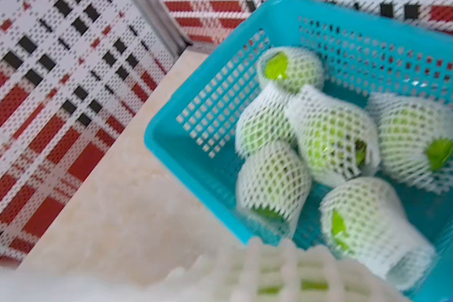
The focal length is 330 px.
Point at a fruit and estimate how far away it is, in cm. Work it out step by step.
Location: (289, 67)
Edges: (256, 70), (323, 70)
Size in the image = 323 - 256 = 67 px
Physical size ≈ 8.8 cm
Depth = focal length · physical size / size in the image = 330 · 8.8 / 67 = 43.3 cm
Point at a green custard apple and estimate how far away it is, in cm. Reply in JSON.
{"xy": [421, 132], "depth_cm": 31.1}
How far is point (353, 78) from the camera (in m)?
0.42
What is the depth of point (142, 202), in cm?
49.0
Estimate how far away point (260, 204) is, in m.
0.32
